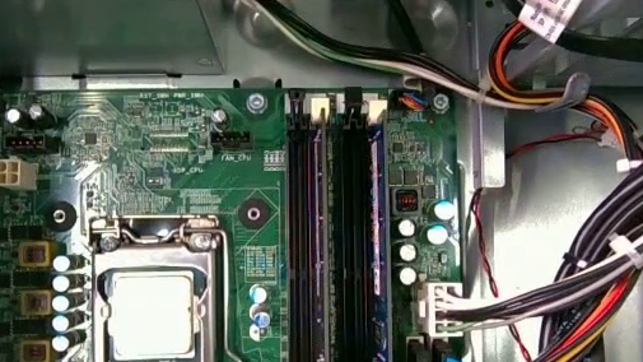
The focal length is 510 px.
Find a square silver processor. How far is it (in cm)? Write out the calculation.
Position in the image: (152, 302)
Opposite edges: (150, 270), (150, 360)
Size in pixels = 360 - 270 = 90 px
Real size ≈ 3.3 cm
Distance = focal length × real size / size in pixels = 510 × 3.3 / 90 = 18.7 cm
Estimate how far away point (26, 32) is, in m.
0.166
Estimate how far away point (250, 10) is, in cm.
20.8
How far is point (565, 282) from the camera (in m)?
0.147
